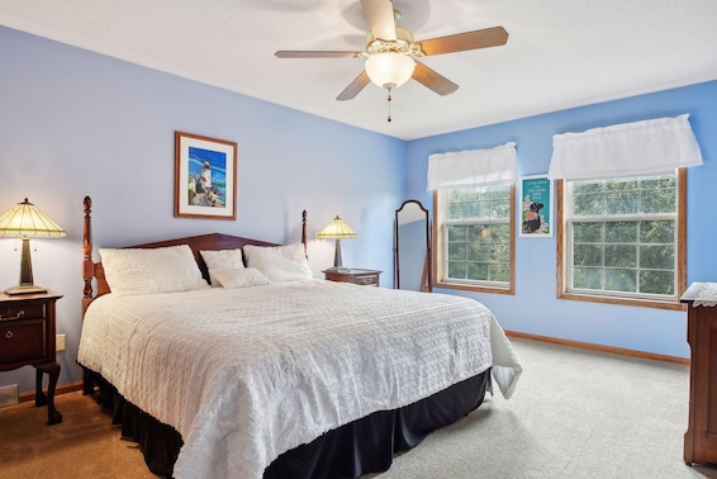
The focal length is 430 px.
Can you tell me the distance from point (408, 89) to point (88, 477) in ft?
11.6

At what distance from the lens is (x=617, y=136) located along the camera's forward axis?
157 inches

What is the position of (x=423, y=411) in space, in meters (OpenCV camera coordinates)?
(0.36, 0.94, 2.32)

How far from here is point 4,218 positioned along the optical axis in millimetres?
2535

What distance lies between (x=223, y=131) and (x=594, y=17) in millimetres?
2957

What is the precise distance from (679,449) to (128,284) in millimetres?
3407

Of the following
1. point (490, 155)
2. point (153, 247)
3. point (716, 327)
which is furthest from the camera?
point (490, 155)

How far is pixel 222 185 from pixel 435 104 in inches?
86.8

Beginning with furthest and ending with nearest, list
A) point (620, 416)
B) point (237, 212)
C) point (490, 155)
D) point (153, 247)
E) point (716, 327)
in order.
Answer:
point (490, 155) > point (237, 212) > point (153, 247) > point (620, 416) > point (716, 327)

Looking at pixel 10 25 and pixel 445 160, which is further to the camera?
pixel 445 160

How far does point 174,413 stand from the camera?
172 cm

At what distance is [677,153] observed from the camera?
3657 mm

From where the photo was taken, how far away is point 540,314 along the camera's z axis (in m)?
4.55

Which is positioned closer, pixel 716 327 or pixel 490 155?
pixel 716 327

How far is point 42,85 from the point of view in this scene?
292cm

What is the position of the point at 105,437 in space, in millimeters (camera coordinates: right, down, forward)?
(-1395, 1095, 2343)

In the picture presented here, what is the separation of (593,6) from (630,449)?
8.03 ft

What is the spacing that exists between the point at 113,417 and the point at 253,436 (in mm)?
1576

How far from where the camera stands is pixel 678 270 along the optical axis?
375cm

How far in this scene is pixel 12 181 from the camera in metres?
2.80

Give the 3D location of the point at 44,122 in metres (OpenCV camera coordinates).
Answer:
(-2.13, -0.79, 2.93)

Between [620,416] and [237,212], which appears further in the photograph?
[237,212]

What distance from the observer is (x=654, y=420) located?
2.57 meters
